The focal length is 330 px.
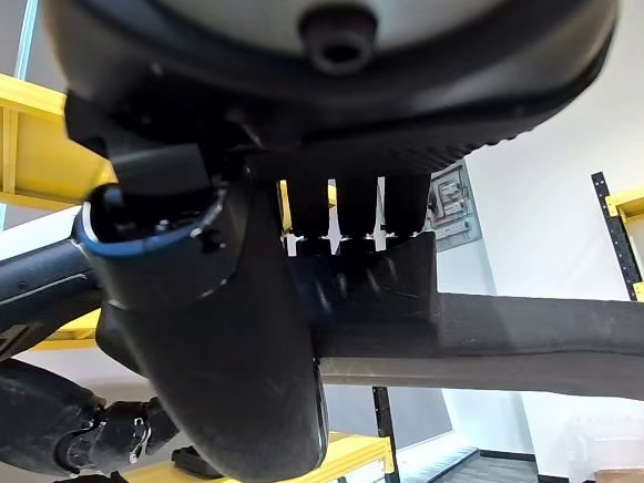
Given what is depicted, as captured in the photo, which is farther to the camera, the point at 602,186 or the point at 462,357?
the point at 602,186

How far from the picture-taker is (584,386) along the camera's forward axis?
9.7 cm

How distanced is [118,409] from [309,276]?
0.156m

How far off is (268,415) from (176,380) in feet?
0.074

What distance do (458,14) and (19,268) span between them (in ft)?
0.646

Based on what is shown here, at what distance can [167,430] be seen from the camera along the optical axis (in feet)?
0.618

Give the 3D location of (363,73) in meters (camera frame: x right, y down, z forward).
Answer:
(0.006, -0.024, 0.050)

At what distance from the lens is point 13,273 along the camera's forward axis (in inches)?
6.00

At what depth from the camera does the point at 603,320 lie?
98mm

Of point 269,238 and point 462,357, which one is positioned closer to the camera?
point 269,238

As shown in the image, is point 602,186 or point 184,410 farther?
point 602,186

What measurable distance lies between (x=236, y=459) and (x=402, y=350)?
0.050m

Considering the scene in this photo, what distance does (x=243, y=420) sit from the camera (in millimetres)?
73

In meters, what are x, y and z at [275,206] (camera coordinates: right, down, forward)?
(-0.009, -0.007, 0.067)

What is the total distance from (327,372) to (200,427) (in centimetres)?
3.4

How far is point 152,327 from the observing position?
0.193 ft

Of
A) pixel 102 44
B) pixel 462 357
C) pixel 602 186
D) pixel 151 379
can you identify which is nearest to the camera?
pixel 102 44

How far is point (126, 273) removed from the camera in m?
0.053

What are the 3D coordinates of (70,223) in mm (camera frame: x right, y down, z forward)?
(-129, -9, 171)

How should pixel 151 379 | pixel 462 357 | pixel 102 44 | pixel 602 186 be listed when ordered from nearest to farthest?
pixel 102 44, pixel 151 379, pixel 462 357, pixel 602 186

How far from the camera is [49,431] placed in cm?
15.7

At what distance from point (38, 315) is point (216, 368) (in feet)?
0.482

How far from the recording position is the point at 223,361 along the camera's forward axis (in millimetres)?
64
